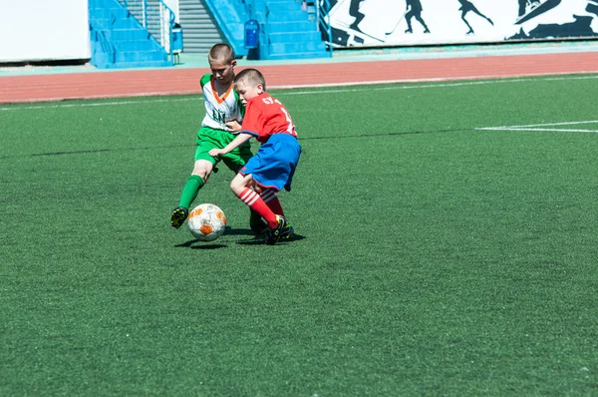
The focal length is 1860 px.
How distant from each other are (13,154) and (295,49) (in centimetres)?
3253

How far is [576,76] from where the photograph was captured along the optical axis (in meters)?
36.4

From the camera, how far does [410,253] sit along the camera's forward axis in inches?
441

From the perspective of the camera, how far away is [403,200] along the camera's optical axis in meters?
14.4

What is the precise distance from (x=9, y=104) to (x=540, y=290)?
2208 centimetres

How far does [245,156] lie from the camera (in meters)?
12.9

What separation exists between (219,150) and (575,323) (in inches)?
164

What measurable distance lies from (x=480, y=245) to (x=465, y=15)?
44.7m

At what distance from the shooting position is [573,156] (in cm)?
1816

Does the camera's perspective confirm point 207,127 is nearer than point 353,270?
No

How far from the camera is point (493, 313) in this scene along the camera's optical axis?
883 cm

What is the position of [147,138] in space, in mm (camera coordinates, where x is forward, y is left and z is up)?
(22356, 1823, 723)

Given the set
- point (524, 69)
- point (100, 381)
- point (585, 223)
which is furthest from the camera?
point (524, 69)

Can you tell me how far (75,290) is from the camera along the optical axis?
9832 mm

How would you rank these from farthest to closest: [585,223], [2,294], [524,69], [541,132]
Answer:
[524,69] → [541,132] → [585,223] → [2,294]

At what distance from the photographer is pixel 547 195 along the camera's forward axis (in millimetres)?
14622

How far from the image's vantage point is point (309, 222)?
13.1 meters

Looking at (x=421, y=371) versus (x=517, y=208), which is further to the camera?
(x=517, y=208)

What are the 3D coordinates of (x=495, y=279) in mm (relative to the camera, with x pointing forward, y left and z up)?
(9990, -1055, -435)

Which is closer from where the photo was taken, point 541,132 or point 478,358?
point 478,358

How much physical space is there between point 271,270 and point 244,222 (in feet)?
9.54

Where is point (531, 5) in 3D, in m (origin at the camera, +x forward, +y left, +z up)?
(56.41, -7.04, 5.84)

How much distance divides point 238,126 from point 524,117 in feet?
41.2
